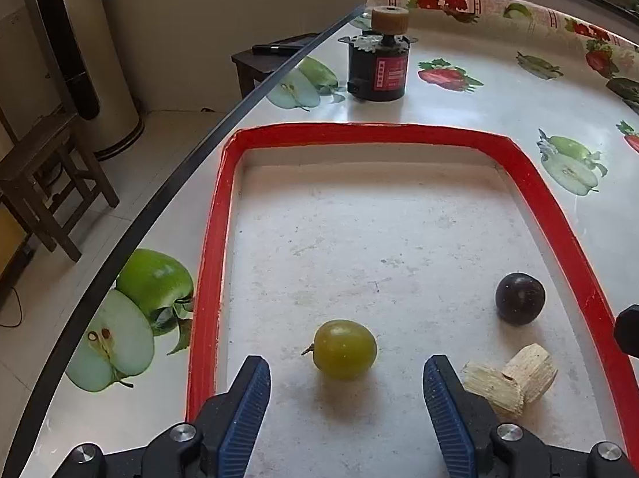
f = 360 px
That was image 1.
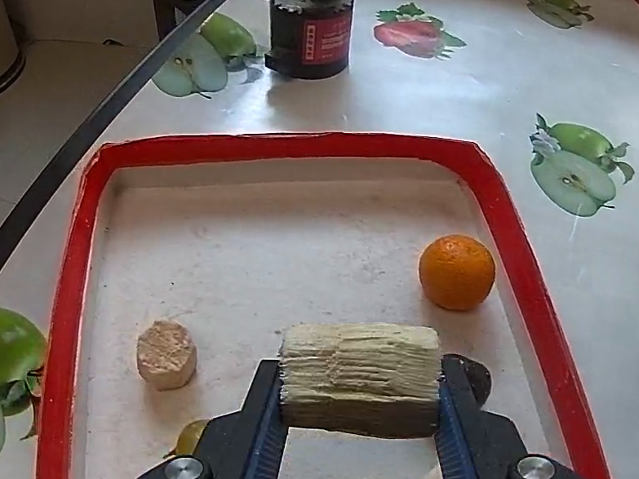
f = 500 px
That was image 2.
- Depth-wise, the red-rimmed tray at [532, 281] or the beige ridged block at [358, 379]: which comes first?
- the beige ridged block
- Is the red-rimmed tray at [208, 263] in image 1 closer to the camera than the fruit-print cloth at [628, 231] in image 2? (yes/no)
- yes
